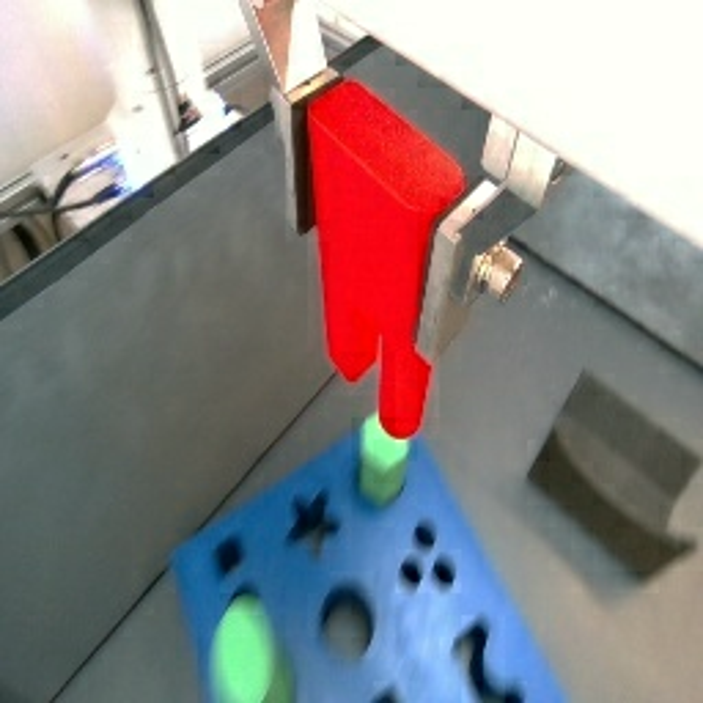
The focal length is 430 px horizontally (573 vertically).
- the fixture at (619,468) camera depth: 43.3 centimeters.
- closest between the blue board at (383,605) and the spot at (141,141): The blue board at (383,605).
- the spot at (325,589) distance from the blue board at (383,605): 4.6 centimeters.
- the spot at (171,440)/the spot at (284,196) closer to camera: The spot at (171,440).
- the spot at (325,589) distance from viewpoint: 34.1 centimeters.
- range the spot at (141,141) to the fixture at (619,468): 61.6 centimeters.
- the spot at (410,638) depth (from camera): 32.4 centimeters.
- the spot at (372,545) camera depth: 35.7 centimeters.
